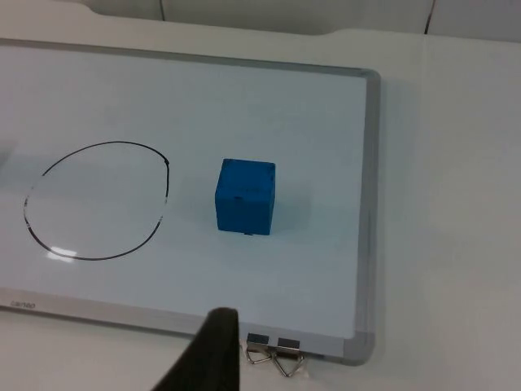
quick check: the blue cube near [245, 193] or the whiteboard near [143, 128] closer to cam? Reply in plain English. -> Should be the blue cube.
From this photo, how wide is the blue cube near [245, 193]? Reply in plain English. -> My estimate is 51 mm.
